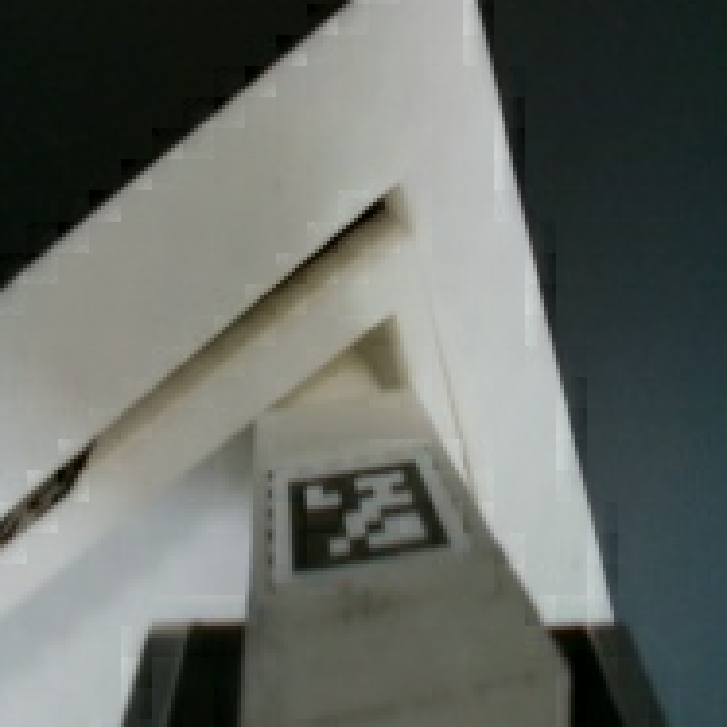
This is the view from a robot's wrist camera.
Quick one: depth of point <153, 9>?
Estimated at 12.8 cm.
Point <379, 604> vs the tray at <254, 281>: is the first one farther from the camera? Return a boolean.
false
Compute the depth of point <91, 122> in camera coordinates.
12.9 cm.
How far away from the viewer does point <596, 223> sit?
14.9 cm or so.
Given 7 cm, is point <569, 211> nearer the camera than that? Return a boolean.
false
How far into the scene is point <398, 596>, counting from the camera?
Close to 6.9 cm.
